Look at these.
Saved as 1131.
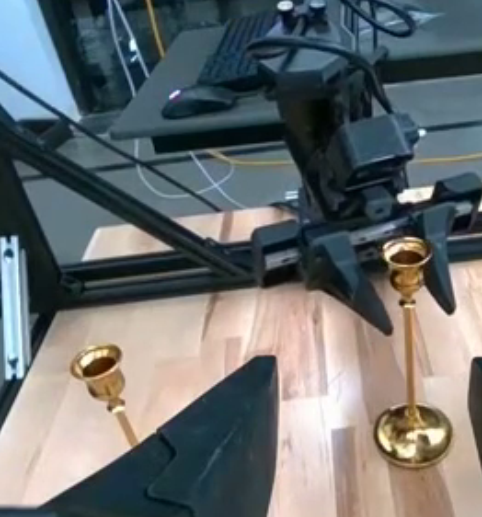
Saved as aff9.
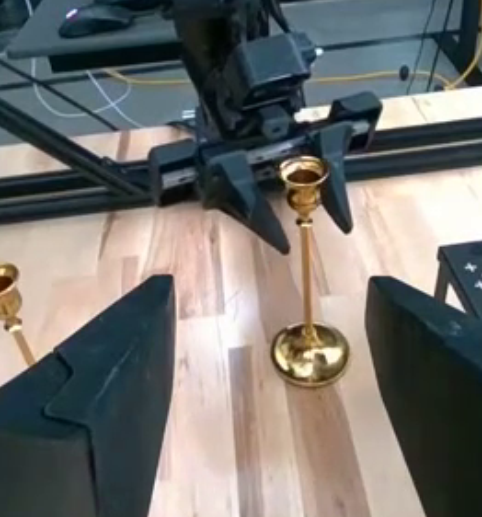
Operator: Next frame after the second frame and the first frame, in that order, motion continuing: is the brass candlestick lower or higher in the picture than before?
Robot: lower
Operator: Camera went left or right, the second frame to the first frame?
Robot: left
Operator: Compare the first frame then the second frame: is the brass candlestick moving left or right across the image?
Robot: left
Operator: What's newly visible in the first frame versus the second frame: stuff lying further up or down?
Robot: up
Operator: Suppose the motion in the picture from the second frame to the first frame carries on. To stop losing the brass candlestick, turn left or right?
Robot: right
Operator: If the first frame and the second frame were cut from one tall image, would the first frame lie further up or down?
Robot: up
